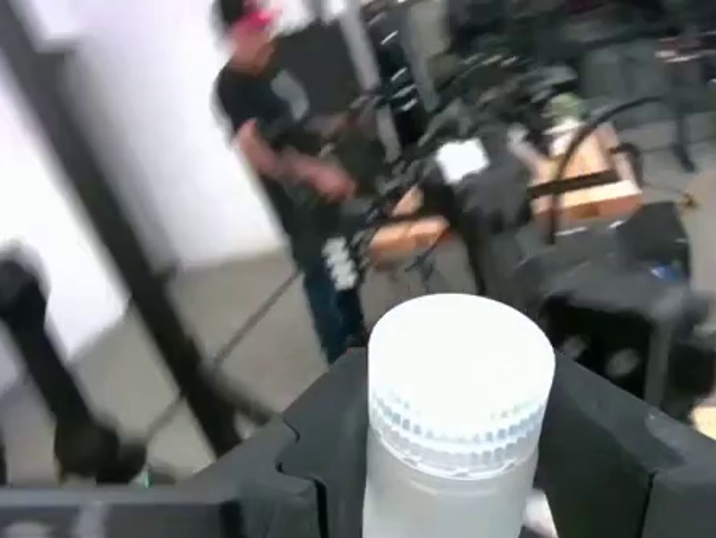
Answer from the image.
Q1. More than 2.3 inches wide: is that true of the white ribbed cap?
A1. no

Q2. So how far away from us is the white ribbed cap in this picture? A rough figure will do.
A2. roughly 4 inches

